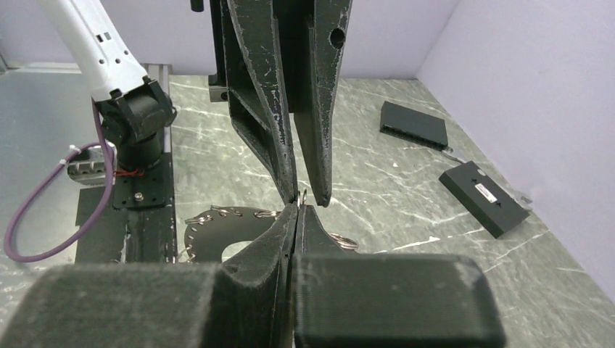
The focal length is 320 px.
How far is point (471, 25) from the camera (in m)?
0.793
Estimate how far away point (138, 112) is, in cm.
41.6
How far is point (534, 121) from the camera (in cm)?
66.8
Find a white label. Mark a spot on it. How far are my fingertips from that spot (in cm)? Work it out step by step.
Where the fingertips would meet: at (301, 212), depth ~ 14.9 cm
White label: at (479, 186), depth ~ 64.7 cm
Ahead = object depth - fingertip depth = 64.7 - 14.9 = 49.8 cm
Right of the fingertips ~ 35.0 cm
Down from the fingertips ~ 1.0 cm
Total distance = sqrt(ahead**2 + right**2 + down**2) = sqrt(49.8**2 + 35.0**2 + 1.0**2) = 60.9 cm
